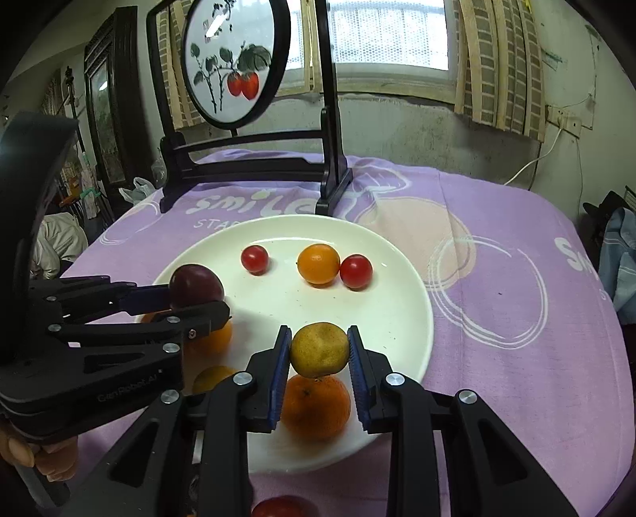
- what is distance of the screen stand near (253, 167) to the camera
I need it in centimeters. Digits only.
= 37.7
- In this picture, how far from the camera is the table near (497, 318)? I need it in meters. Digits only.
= 0.176
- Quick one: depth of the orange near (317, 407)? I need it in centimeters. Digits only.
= 11.7
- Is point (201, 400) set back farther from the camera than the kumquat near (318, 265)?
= no
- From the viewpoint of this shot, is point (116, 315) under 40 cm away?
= yes
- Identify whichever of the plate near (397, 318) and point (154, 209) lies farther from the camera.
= point (154, 209)
